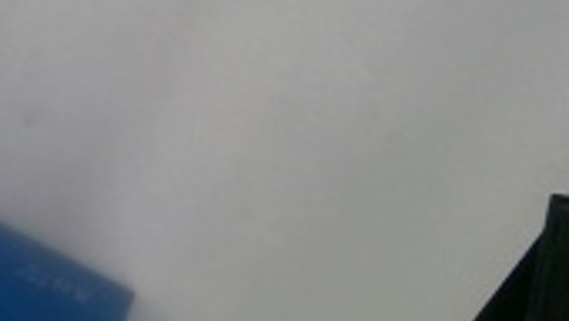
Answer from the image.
Operator: i need the depth for the spot at 11,185
(a) 23.5 inches
(b) 43.7 inches
(c) 12.7 inches
Robot: c
Operator: The spot at 28,168 — depth?
(a) 31.8 inches
(b) 50.4 inches
(c) 12.6 inches
(d) 20.0 inches
Robot: c
Operator: In this picture, how far from the camera is the spot at 162,185?
(a) 3.9 inches
(b) 7.1 inches
(c) 12.9 inches
Robot: c
Operator: What's the camera's distance to the spot at 473,61?
(a) 7.0 inches
(b) 12.8 inches
Robot: b
Operator: Tell me the distance from the viewpoint to the spot at 242,51.
(a) 12.4 inches
(b) 8.1 inches
(c) 5.3 inches
Robot: a
Operator: What's the depth to the spot at 142,158?
(a) 6.8 inches
(b) 24.0 inches
(c) 12.7 inches
(d) 3.6 inches
Robot: c
Operator: What is the depth value of the spot at 128,115?
(a) 5.7 inches
(b) 12.5 inches
Robot: b
